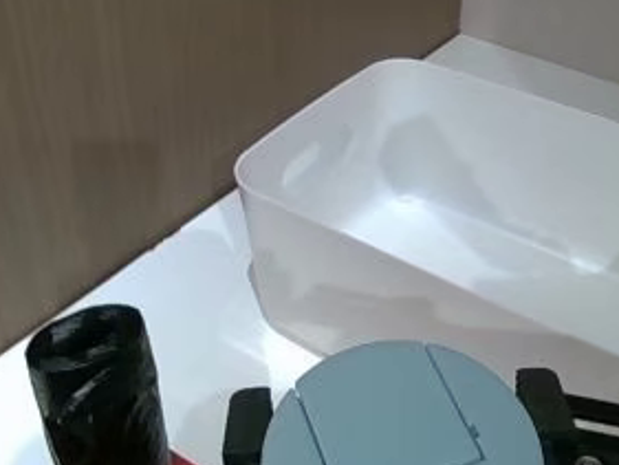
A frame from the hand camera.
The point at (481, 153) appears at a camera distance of 0.628 metres.
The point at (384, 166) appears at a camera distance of 0.667 metres.
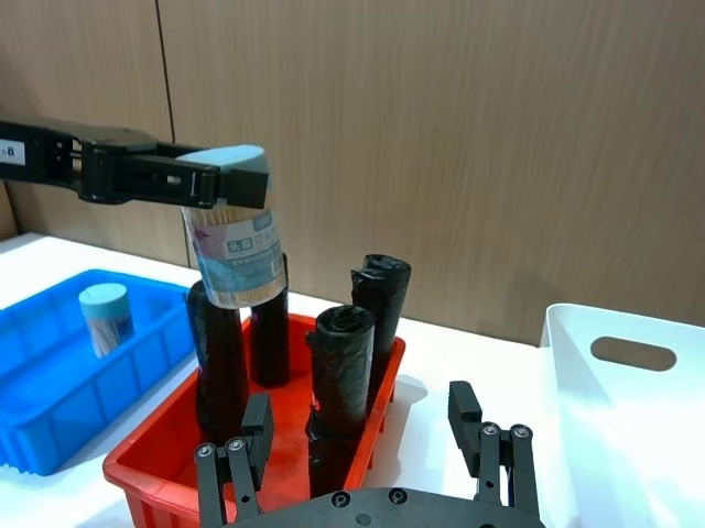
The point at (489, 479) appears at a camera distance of 0.121 metres.
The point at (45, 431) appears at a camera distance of 0.351 metres.
